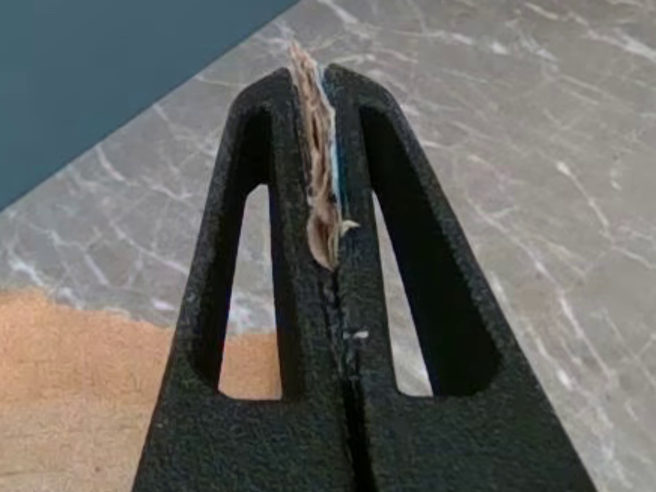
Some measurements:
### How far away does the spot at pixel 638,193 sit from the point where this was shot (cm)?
About 41 centimetres

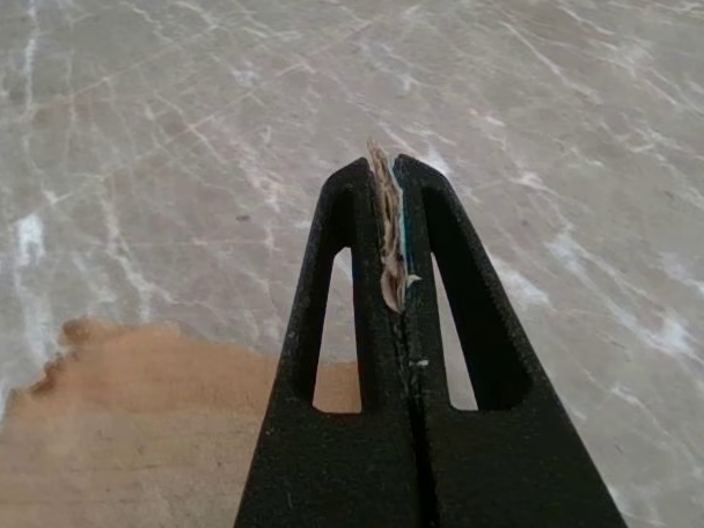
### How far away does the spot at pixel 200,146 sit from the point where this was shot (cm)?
About 20 centimetres

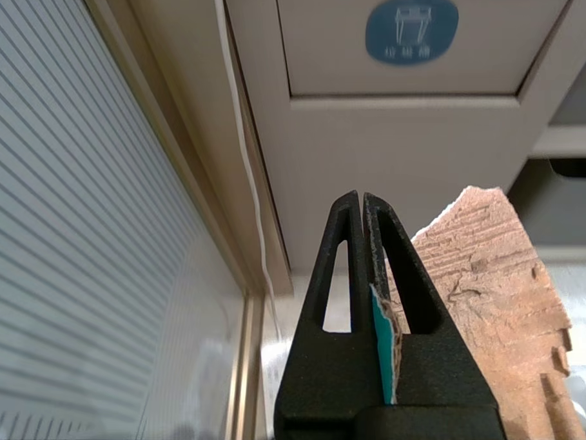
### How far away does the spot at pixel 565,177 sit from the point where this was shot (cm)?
About 73 centimetres

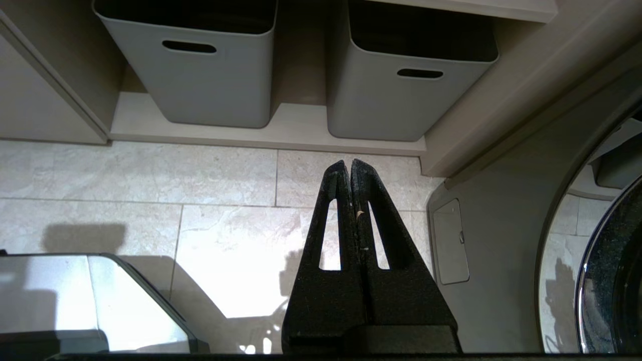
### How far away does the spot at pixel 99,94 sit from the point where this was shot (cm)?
About 66 centimetres

